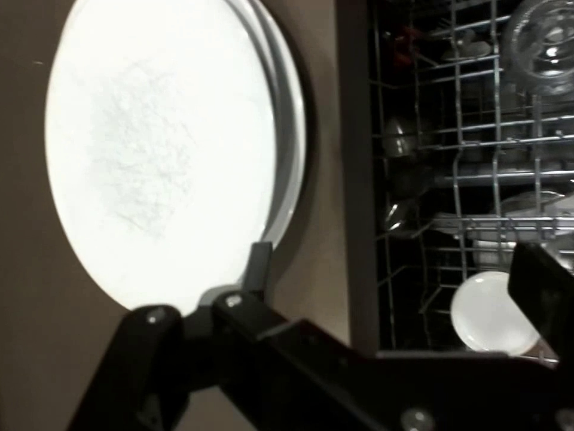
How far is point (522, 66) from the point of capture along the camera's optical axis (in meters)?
0.329

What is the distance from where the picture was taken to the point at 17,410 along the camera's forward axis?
54.0cm

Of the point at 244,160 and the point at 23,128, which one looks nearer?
the point at 244,160

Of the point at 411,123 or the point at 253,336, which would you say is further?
the point at 411,123

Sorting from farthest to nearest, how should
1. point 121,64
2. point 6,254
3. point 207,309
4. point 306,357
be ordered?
point 6,254
point 121,64
point 207,309
point 306,357

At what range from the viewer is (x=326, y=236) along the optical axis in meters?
0.247

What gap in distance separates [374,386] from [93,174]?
260mm

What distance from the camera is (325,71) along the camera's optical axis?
0.767ft

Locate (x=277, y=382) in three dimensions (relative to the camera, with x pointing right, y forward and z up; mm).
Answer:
(-2, 95, -36)

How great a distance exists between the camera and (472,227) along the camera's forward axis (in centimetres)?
50.4

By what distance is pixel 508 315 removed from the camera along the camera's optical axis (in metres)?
0.390

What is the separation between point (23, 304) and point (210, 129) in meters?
0.376

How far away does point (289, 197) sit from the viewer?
234mm

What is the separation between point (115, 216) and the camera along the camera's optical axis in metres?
0.285

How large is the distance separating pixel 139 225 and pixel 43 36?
0.233 m

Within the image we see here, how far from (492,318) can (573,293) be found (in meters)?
0.307

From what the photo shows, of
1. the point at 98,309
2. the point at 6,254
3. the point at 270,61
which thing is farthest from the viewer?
the point at 6,254

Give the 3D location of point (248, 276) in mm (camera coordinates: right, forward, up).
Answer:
(-11, 132, -18)

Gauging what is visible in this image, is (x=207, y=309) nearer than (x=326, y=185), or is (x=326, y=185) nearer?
(x=207, y=309)

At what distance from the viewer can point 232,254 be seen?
0.243 metres

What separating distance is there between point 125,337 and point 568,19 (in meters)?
0.371

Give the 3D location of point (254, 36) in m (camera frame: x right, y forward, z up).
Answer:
(-0.016, 0.224, 0.091)

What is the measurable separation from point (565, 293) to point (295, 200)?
5.45 inches
